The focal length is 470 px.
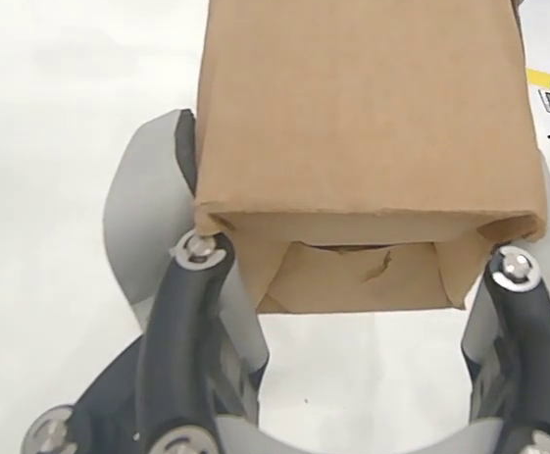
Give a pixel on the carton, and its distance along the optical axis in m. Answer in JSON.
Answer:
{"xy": [361, 89], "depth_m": 0.099}

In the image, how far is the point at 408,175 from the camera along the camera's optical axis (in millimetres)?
92

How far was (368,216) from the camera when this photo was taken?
0.09 metres

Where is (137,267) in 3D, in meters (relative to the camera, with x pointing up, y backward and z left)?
(-0.008, -0.102, 0.027)

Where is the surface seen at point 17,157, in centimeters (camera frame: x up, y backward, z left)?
(4.0, -28.6, 14.4)

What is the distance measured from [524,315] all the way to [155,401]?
60 millimetres

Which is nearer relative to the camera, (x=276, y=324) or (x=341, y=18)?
(x=341, y=18)

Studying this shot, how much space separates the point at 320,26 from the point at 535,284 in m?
0.07

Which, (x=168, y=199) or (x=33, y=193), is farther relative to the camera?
(x=33, y=193)

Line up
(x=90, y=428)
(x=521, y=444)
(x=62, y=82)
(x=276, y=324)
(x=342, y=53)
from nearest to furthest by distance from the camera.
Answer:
(x=521, y=444)
(x=90, y=428)
(x=342, y=53)
(x=276, y=324)
(x=62, y=82)

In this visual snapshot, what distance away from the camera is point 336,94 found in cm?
9.9

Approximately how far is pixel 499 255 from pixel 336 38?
2.37 inches

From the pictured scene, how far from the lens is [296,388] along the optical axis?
242mm

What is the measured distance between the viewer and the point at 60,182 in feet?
0.93

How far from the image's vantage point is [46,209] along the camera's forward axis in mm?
272

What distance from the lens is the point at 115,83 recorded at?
33.4 centimetres

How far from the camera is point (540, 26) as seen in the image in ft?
5.98

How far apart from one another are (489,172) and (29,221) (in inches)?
9.57
